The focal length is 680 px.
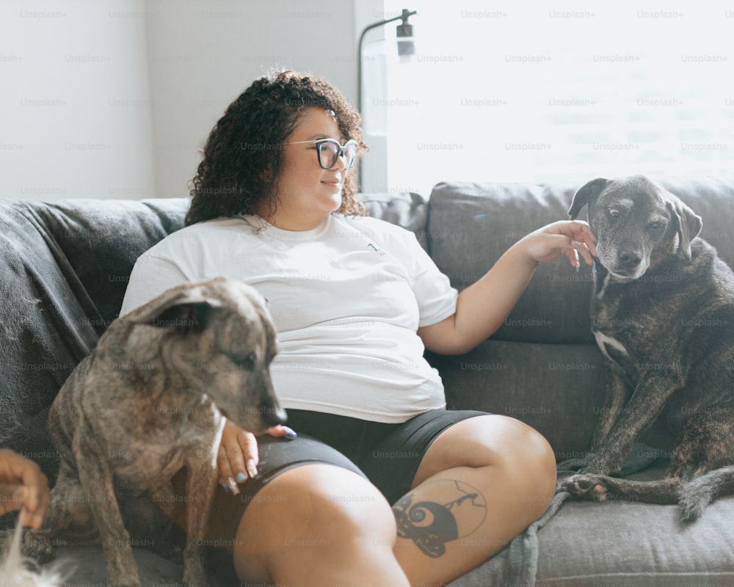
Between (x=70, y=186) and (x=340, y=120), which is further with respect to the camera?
(x=70, y=186)

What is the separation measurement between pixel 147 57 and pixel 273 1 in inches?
22.1

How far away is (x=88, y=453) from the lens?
101cm

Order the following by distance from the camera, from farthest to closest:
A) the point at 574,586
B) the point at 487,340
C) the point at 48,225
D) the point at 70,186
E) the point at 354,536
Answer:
the point at 70,186 → the point at 487,340 → the point at 48,225 → the point at 574,586 → the point at 354,536

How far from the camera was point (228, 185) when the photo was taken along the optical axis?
1588mm

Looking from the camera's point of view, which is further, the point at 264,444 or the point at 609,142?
the point at 609,142

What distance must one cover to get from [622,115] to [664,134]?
0.19 meters

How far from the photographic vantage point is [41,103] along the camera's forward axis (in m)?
2.20

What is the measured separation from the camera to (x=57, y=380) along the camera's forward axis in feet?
4.25

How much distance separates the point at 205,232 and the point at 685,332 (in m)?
1.14

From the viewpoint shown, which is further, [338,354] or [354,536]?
[338,354]

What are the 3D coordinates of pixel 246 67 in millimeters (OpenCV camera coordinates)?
(-494, -924, 2779)

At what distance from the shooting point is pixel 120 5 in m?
2.58

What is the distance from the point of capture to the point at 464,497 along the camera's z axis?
1239mm

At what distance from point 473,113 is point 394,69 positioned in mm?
364

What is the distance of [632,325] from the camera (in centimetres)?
165

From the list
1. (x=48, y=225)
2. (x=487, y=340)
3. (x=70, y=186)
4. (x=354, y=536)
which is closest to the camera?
(x=354, y=536)

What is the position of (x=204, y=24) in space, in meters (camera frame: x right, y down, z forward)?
(-0.66, -1.09, 2.76)

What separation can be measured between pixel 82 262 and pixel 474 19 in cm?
186

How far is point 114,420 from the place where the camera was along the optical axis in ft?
3.24

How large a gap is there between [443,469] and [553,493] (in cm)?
25

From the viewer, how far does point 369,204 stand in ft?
6.67

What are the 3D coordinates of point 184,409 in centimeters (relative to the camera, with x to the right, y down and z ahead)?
(-26, 17, 98)
